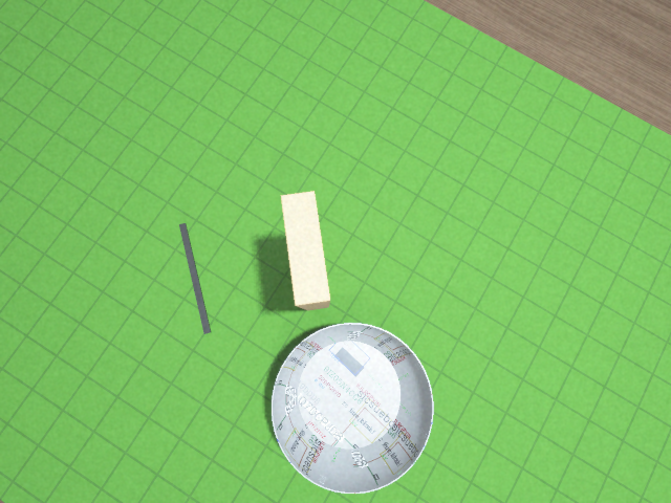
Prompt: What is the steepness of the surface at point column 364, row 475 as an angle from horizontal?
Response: about 73 deg

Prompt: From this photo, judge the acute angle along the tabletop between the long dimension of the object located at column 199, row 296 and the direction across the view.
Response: about 74 deg

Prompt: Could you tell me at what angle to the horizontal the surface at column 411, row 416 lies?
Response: about 65 deg

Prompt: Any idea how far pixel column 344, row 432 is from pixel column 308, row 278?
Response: about 10.3 in

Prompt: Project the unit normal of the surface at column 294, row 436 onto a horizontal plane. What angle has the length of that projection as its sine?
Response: about 68 deg

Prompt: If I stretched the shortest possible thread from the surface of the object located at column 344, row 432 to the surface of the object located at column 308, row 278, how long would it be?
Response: about 0.8 in

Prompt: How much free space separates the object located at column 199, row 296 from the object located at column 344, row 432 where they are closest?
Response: about 4.4 in

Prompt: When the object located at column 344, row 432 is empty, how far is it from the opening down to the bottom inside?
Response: about 2.5 in

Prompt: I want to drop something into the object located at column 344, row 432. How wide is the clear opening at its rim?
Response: about 6.6 in

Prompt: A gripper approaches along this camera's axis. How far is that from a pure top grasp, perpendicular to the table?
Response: about 10 deg

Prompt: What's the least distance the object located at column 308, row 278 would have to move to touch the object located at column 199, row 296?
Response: about 4.8 in

